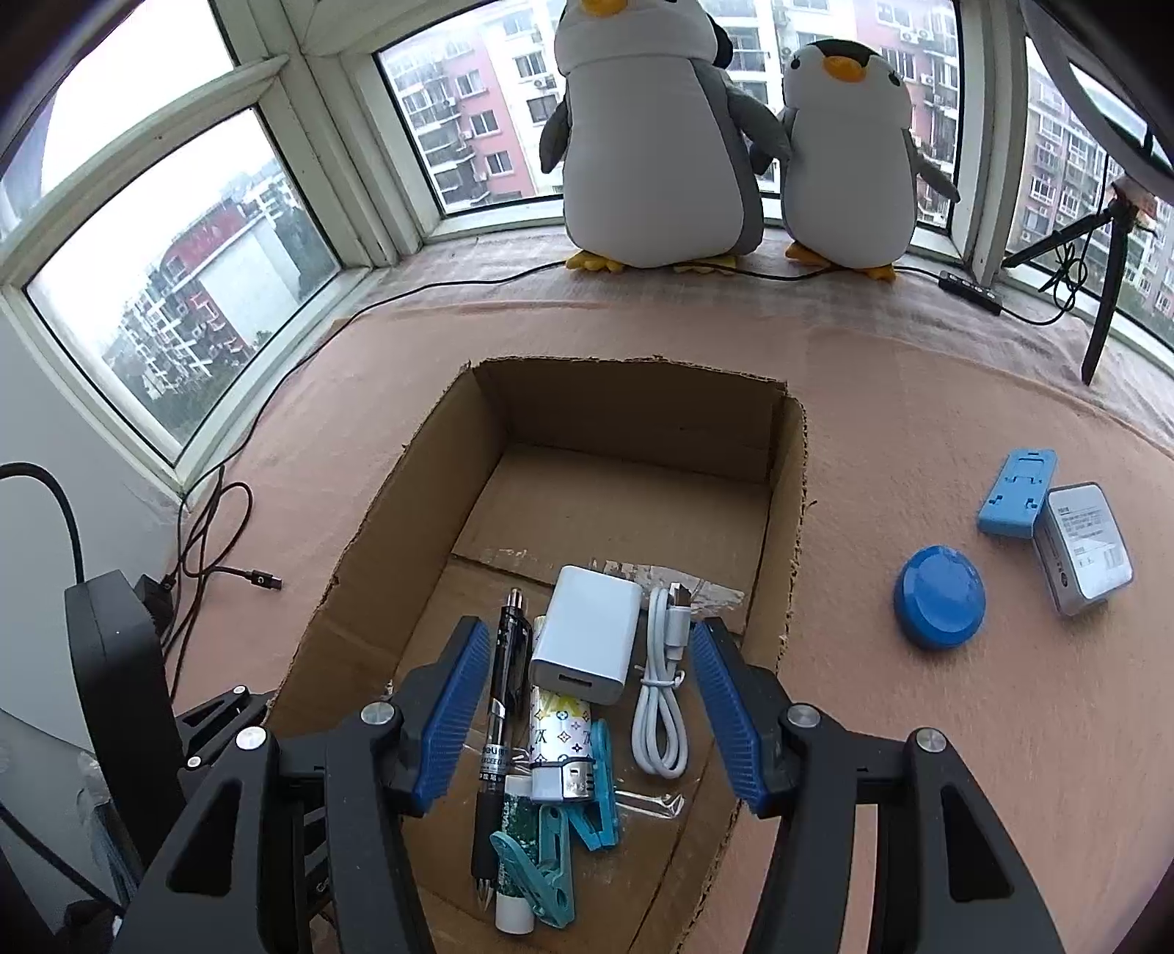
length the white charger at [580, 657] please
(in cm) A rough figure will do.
That's around 5 centimeters.
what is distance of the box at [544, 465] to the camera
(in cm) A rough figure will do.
It's roughly 25 centimeters from the lens.
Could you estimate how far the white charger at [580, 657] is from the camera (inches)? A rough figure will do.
6 inches.
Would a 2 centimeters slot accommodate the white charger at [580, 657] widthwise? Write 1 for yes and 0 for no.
0
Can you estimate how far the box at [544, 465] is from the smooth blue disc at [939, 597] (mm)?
Roughly 217 millimeters in a straight line.
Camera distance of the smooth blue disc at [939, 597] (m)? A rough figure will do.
Depth: 0.16 meters.
